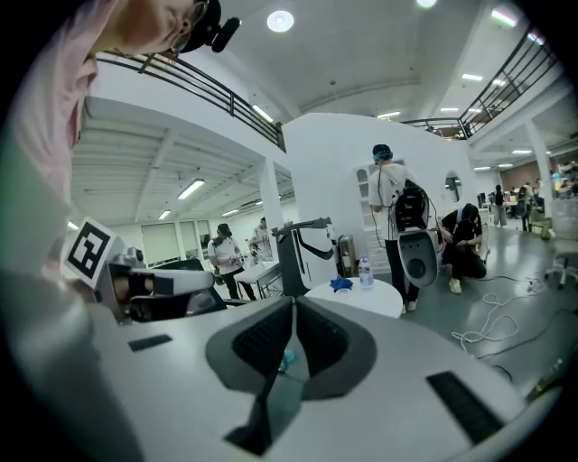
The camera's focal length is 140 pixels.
Prompt: Tell me the distance from the viewpoint to the spot at (x=182, y=202). Tell me briefly.
Response: Measured from the camera, the spot at (x=182, y=202) is 373 cm away.

Prompt: Tell me the distance from the viewpoint to the spot at (x=199, y=269). Tell me briefly.
Response: Measured from the camera, the spot at (x=199, y=269) is 76 cm away.

Prompt: Tell me the distance from the viewpoint to the spot at (x=358, y=183). Tell me briefly.
Response: Measured from the camera, the spot at (x=358, y=183) is 222 cm away.

Prompt: Tell me the distance from the viewpoint to the spot at (x=196, y=254). Tell me briefly.
Response: Measured from the camera, the spot at (x=196, y=254) is 507 cm away.

Prompt: Tell me the distance from the viewpoint to the spot at (x=320, y=162). Tell me briefly.
Response: Measured from the camera, the spot at (x=320, y=162) is 269 cm away.

Prompt: Tell me the distance from the viewpoint to the spot at (x=313, y=276). Tell me briefly.
Response: Measured from the camera, the spot at (x=313, y=276) is 152 cm away.

Prompt: Give me the depth of the spot at (x=318, y=146). Tell me briefly.
Response: From where the picture was taken, the spot at (x=318, y=146) is about 266 cm away.

Prompt: Next, the distance between the spot at (x=358, y=183) and the spot at (x=196, y=254). Tell me briefly.
Response: The spot at (x=358, y=183) and the spot at (x=196, y=254) sit about 635 cm from each other.

